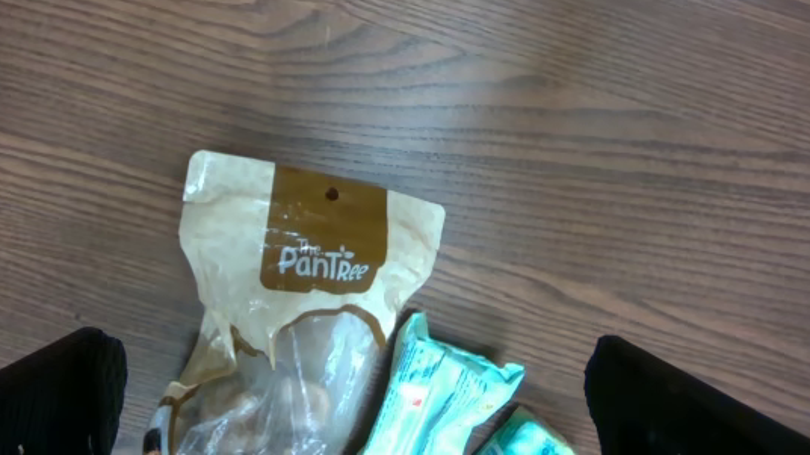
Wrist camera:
Input: How far to the side of the end effector does the snack pouch located at (310,244) lie? I need it in inches.
Output: Just about 0.8 in left.
Input: How far forward, along the gripper's axis, is the snack pouch located at (310,244) from the tips of the jaws? I need it in inches.
Output: Roughly 5.6 in ahead of the tips.
